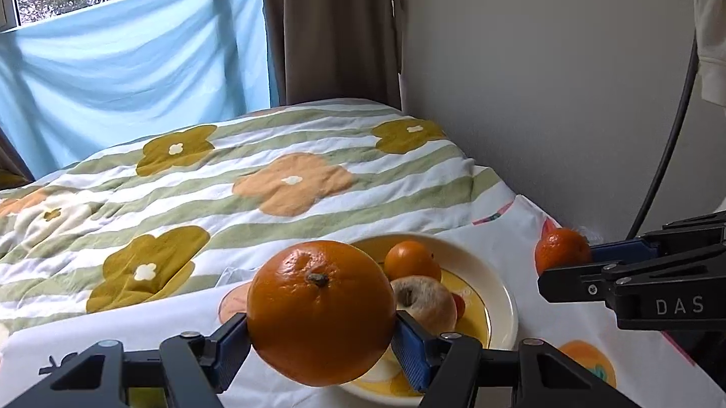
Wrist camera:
Q: Teleop here, how wide is the big round orange at (321, 302) so I can set the jaws?
A: 54 millimetres
Q: What is the distance between the camera and the big round orange at (321, 302)?
A: 124 millimetres
Q: i need the depth for the cream plate
A: 321 millimetres
